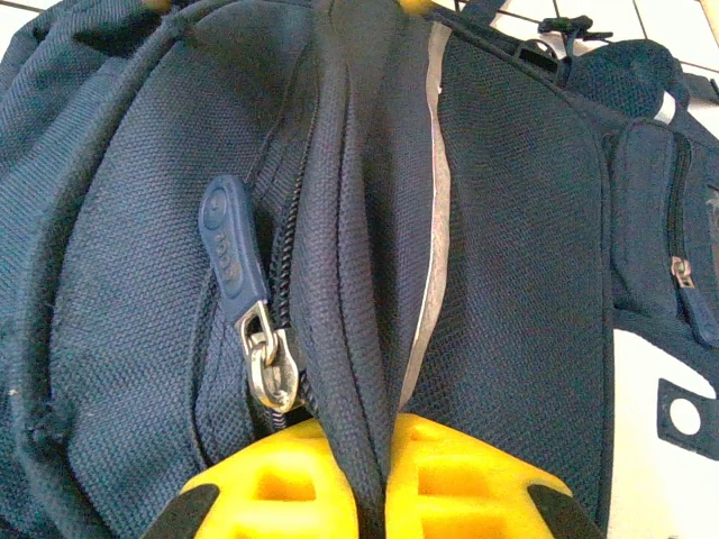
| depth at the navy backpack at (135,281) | 10 cm |
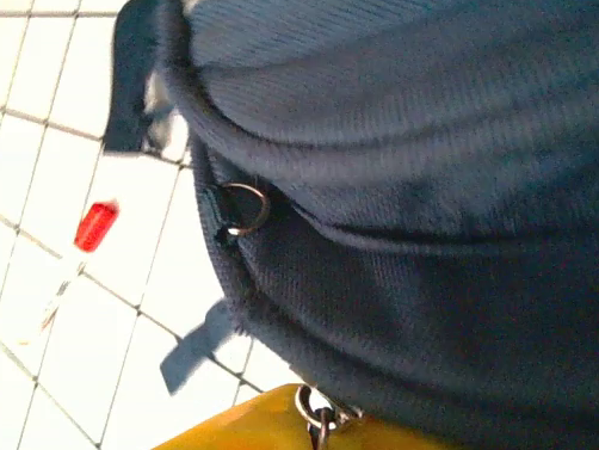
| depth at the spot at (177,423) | 28 cm |
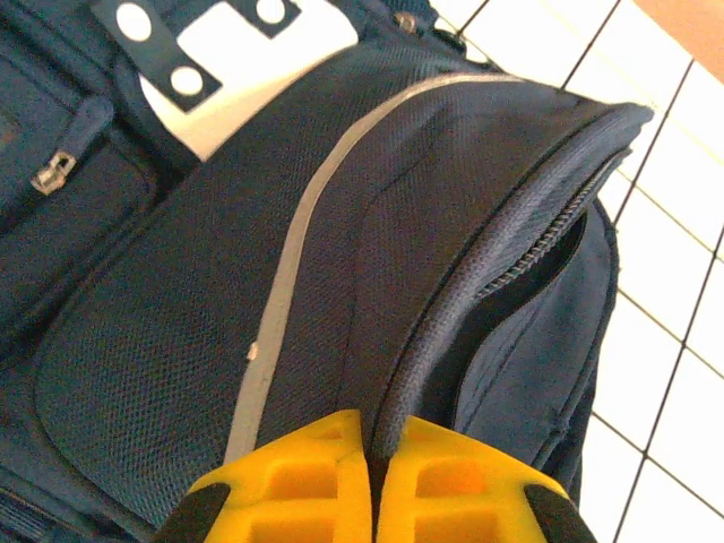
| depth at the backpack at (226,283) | 16 cm |
